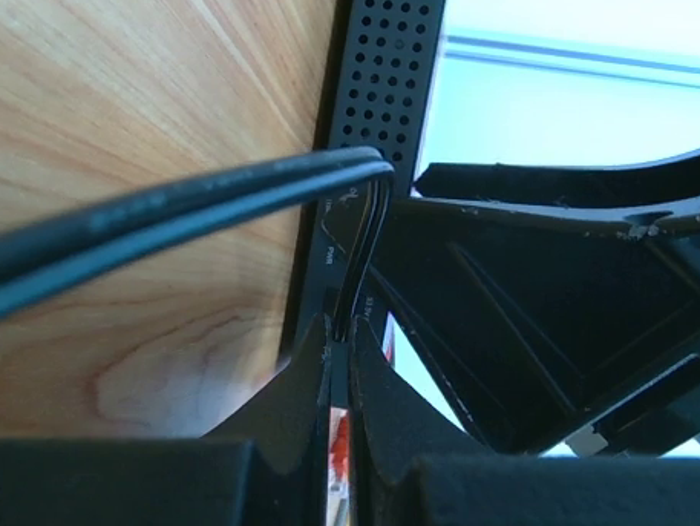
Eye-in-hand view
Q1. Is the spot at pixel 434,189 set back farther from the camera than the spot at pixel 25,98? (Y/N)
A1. Y

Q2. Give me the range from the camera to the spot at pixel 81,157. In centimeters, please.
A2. Around 6.8cm

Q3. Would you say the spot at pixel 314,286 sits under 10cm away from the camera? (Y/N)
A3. N

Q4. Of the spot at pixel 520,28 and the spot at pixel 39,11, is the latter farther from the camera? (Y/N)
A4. N

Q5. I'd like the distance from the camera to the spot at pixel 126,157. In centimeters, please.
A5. Around 7.7cm

